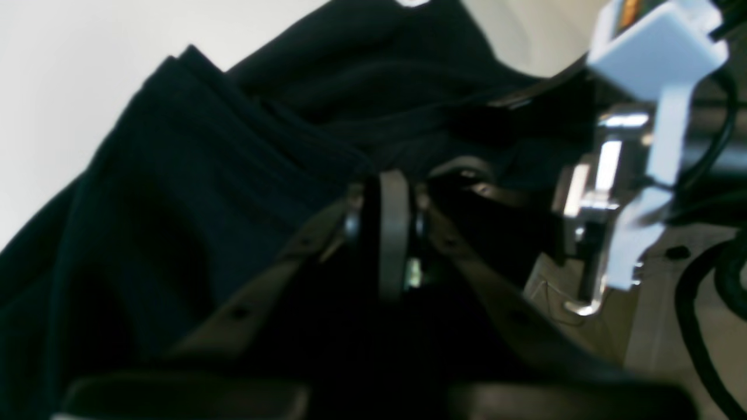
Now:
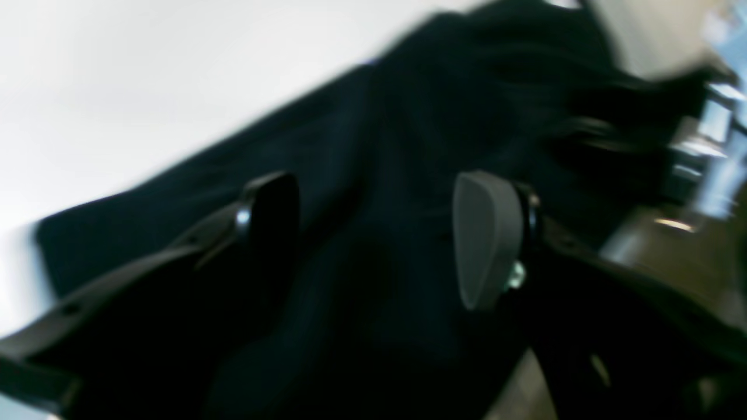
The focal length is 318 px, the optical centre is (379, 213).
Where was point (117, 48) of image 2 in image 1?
out of view
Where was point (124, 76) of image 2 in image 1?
out of view
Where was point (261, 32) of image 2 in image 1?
out of view
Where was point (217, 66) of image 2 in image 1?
out of view
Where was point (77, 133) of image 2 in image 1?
out of view
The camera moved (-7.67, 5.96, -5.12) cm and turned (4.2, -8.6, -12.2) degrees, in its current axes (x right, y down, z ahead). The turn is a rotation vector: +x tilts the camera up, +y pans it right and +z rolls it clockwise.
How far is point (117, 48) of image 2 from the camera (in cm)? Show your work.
In image 1: out of view, so can't triangulate
Estimated depth ≈ 18.1 cm
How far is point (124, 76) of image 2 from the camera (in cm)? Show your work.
In image 1: out of view, so can't triangulate
Estimated depth ≈ 17.8 cm
